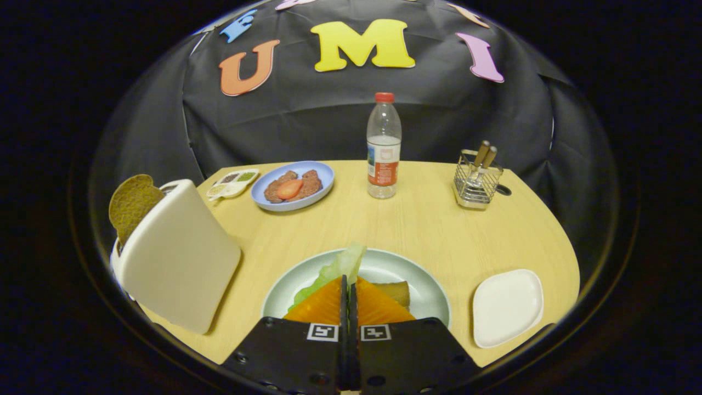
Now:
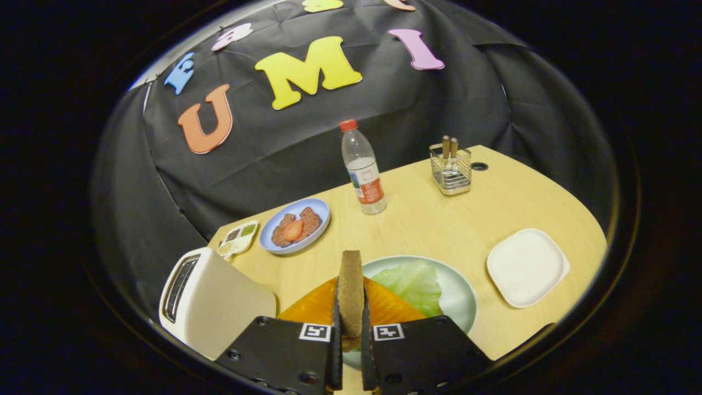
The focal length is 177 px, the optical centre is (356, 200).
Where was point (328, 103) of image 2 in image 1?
[371, 78]
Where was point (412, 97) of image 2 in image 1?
[461, 99]
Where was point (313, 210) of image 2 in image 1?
[317, 174]
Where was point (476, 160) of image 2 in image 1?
[502, 182]
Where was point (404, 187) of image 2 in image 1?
[420, 182]
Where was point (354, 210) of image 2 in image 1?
[360, 187]
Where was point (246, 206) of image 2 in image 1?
[254, 154]
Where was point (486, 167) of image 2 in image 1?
[508, 193]
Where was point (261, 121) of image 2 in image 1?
[298, 78]
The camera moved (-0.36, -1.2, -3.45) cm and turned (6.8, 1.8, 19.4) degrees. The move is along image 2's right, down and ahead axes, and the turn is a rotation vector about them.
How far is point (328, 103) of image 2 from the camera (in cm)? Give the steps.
Same point in image 1: (371, 78)
Lens distortion: too large to triangulate
Depth by eye ≈ 55.9 cm
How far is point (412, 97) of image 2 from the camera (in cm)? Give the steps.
Same point in image 1: (461, 99)
Lens distortion: too large to triangulate
Depth by eye ≈ 56.8 cm
